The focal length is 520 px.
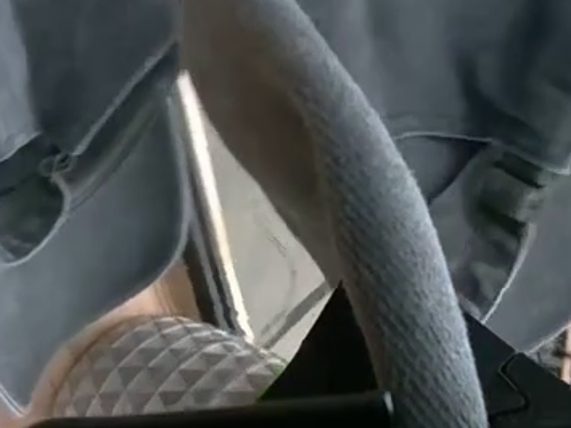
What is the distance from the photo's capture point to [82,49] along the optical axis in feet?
0.899

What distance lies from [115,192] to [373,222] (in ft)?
0.923

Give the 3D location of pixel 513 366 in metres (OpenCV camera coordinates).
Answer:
(0.031, 0.021, 0.067)

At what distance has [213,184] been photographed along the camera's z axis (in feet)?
1.329

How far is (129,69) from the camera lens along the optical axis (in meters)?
0.279

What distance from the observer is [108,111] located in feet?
0.926

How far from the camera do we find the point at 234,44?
0.088 meters

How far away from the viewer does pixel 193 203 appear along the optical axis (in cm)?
40.0

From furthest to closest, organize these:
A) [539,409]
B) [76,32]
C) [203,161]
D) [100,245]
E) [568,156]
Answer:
[203,161]
[100,245]
[76,32]
[568,156]
[539,409]

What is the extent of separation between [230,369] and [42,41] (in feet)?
0.630

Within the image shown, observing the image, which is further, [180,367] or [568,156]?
[180,367]

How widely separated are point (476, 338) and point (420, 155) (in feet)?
0.333

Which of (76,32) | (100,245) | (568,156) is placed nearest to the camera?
(568,156)

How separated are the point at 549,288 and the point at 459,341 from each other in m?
0.120

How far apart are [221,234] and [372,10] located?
11.15 inches

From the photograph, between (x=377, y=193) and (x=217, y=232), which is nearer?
(x=377, y=193)

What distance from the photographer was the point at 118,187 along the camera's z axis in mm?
326

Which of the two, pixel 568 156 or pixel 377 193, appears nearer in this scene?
pixel 377 193

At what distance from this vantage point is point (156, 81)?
292 millimetres

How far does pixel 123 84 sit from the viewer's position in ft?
0.917

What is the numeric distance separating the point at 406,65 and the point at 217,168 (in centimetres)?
26.1

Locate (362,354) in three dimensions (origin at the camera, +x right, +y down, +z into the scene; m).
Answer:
(0.010, 0.019, 0.069)

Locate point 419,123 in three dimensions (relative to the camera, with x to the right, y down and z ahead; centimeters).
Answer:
(4.5, -3.0, 17.0)
